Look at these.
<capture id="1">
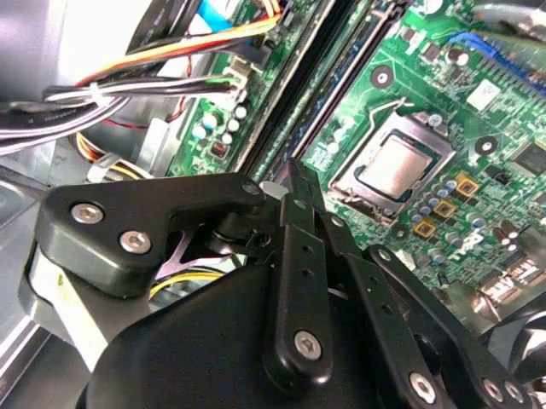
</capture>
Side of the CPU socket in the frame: right.
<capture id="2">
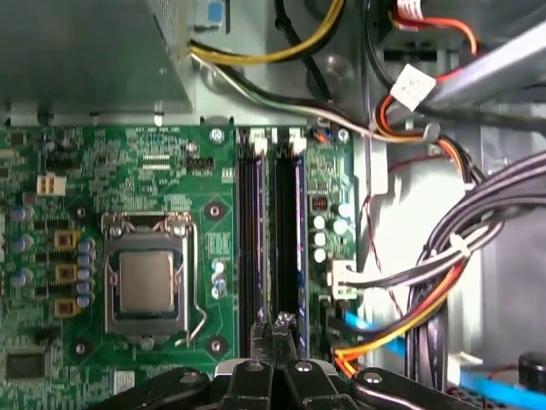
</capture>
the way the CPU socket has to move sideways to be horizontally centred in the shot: right.
